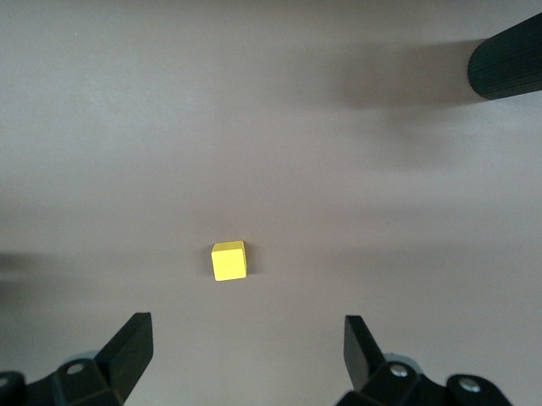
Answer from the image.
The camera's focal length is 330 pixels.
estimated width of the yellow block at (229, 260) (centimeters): 6
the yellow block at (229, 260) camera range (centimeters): 52
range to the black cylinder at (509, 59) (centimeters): 42
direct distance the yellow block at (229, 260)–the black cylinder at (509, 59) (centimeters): 48
